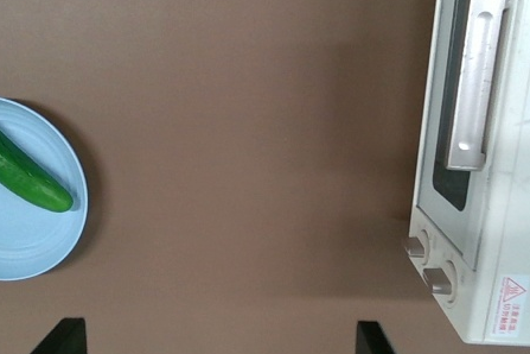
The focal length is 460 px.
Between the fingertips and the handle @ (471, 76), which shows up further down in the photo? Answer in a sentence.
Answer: The fingertips are further down in the photo.
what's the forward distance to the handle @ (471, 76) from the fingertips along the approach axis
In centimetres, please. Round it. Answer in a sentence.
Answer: Along the gripper's pointing direction, the handle @ (471, 76) lies ahead of the fingertips by 20 cm.
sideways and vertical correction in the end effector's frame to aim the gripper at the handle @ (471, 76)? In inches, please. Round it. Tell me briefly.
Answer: You'd move 7 in right and 4 in up.
